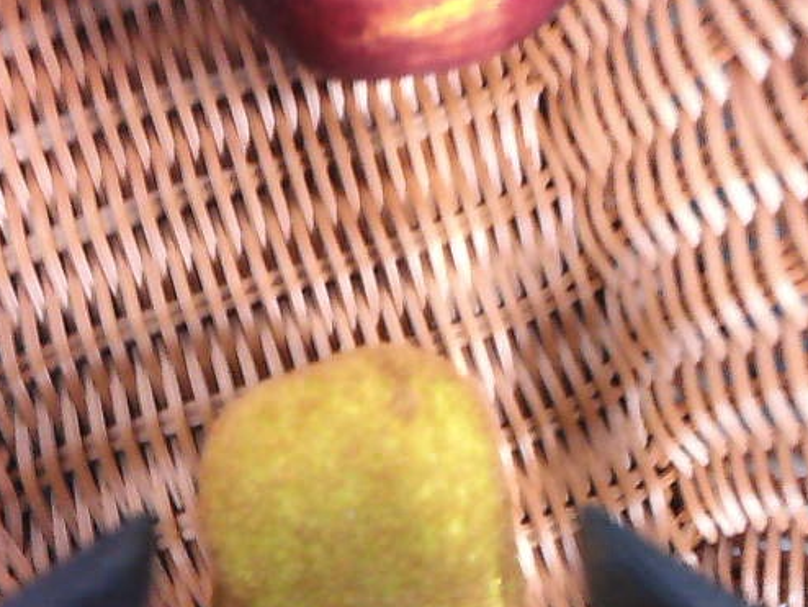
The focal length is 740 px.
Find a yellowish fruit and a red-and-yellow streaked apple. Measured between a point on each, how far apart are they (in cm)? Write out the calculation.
Yellowish fruit: at (360, 553), depth ≈ 10.7 cm
Red-and-yellow streaked apple: at (398, 5), depth ≈ 12.1 cm
Gap across the image ≈ 8.5 cm
Depth gap = 12.1 - 10.7 = 1.4 cm
Total distance = sqrt(gap across the image^2 + depth gap^2) = sqrt(8.5^2 + 1.4^2) = 8.6 cm
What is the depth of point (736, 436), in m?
0.143
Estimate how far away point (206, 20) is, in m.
0.161
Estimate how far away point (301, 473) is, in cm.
10.7
